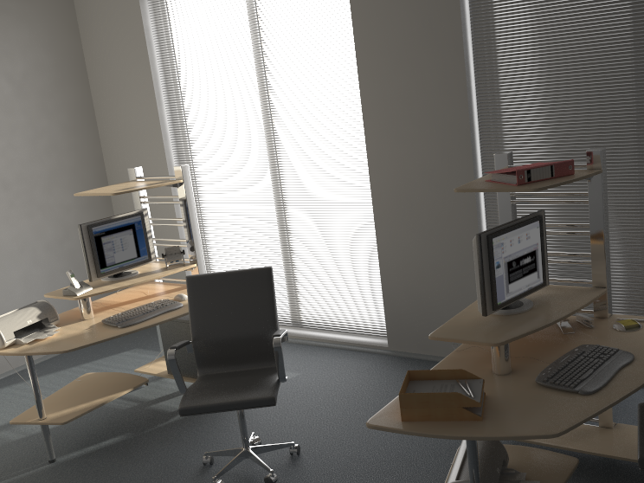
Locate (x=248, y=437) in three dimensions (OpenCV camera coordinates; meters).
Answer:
(-0.44, 1.17, 4.61)

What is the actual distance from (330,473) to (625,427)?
1545 mm

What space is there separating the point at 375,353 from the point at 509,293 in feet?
7.72

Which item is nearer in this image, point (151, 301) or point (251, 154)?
point (151, 301)

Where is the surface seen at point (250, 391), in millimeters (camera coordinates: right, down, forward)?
(-359, 758, 3888)

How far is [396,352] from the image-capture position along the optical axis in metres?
5.58

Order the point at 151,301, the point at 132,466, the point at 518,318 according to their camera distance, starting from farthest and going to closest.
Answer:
the point at 151,301
the point at 132,466
the point at 518,318

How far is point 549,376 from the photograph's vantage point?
10.1 feet

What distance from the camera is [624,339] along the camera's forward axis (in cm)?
342

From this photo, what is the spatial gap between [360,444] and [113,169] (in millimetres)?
3773

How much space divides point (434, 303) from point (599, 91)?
1.80 m

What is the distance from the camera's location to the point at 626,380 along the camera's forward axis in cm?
301

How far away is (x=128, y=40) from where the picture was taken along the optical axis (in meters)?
6.42

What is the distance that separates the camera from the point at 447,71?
4.82 meters

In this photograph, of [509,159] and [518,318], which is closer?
[518,318]

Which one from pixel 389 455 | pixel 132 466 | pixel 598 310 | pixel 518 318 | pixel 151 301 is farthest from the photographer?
pixel 151 301

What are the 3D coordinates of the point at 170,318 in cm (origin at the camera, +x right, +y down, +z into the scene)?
(-91, 46, 469)

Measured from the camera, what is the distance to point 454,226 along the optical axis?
506 cm

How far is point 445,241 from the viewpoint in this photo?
513 centimetres

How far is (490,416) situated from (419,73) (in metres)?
2.71

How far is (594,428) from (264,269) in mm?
1942

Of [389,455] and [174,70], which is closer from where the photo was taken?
[389,455]

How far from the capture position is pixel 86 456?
4.65 metres
